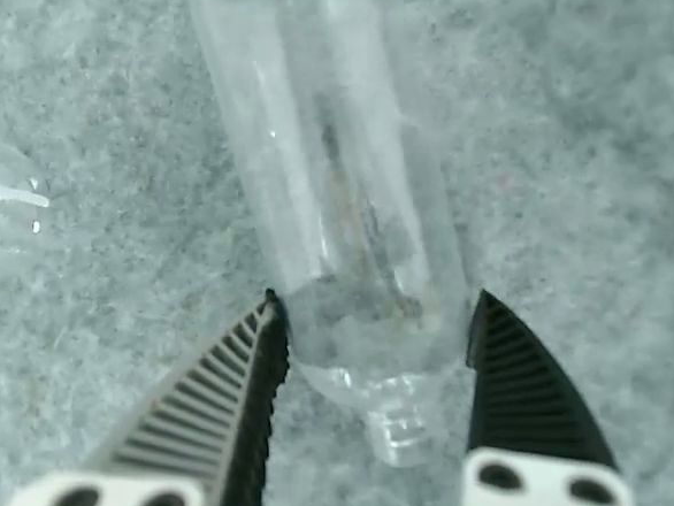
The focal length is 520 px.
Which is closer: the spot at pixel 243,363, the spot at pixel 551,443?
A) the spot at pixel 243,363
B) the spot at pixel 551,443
B) the spot at pixel 551,443
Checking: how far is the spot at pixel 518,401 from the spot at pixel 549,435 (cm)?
0.9 centimeters
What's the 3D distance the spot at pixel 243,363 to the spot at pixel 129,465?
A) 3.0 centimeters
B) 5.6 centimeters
A) 3.0 centimeters
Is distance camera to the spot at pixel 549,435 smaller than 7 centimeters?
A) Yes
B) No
B) No
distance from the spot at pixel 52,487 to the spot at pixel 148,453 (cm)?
1.5 centimeters
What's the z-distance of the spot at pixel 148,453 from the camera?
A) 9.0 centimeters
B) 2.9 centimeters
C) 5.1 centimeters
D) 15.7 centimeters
A) 9.0 centimeters
